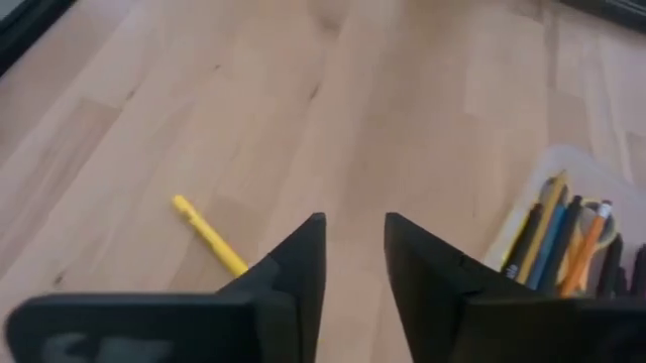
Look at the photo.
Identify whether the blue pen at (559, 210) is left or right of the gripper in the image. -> Pretty sure it's right.
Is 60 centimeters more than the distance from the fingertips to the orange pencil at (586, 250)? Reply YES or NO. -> YES
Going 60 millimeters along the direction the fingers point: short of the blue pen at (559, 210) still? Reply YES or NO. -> YES
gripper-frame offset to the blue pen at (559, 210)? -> It's 19.0 centimeters right, 6.4 centimeters down and 15.2 centimeters forward.
